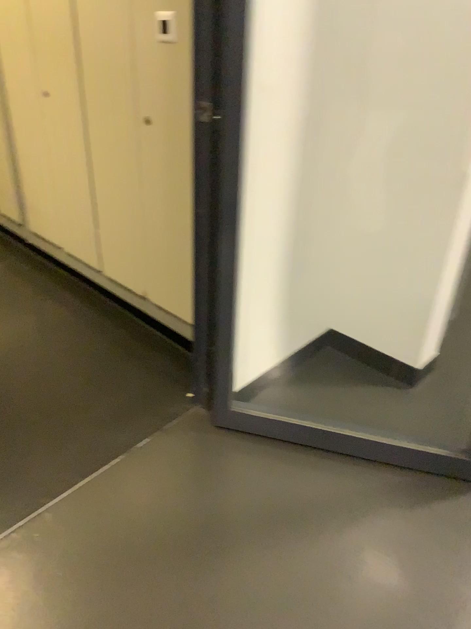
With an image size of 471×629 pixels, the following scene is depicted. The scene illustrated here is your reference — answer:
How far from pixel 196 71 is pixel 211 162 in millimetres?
244

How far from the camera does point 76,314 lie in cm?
260

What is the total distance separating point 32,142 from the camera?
8.46 feet

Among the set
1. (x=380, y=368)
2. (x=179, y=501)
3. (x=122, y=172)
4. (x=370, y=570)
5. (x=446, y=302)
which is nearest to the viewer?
(x=370, y=570)

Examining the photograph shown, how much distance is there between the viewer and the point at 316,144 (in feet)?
6.32

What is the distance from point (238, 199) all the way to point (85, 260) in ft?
3.96

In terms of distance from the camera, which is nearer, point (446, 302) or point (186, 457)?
point (186, 457)

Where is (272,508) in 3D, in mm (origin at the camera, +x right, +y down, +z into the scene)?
(120, 636, 1650)

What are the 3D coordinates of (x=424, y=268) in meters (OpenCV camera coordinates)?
(0.72, -0.15, 1.98)

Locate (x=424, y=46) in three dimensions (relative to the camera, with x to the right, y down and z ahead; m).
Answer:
(0.62, -0.85, 1.71)

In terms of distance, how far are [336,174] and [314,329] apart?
704 millimetres

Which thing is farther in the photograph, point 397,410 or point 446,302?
point 446,302

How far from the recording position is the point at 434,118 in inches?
69.4

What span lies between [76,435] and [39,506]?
312 millimetres

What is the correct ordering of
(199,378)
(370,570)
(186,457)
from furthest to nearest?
(199,378) → (186,457) → (370,570)

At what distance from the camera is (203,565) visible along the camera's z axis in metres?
1.48

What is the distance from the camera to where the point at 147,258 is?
2.21 metres

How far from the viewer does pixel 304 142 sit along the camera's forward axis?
6.02 feet

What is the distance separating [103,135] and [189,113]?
0.71 m

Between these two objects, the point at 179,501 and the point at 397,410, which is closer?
the point at 179,501

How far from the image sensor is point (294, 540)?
155cm

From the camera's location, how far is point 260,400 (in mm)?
2037

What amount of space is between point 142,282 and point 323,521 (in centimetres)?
124
